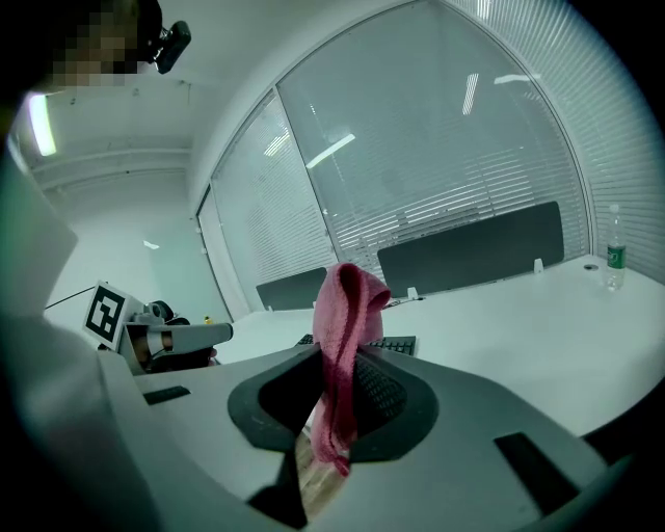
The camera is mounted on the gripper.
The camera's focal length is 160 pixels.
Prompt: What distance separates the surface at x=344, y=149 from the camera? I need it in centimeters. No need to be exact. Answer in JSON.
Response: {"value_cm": 67}

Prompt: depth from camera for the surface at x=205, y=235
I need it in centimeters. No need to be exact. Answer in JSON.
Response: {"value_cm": 194}

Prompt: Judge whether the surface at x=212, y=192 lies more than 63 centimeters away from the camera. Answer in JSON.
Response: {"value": true}

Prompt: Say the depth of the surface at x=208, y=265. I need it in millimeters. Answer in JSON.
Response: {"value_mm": 2005}

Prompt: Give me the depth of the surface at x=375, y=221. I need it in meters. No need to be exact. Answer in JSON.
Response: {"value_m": 0.70}

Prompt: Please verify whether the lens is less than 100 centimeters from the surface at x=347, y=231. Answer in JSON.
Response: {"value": true}

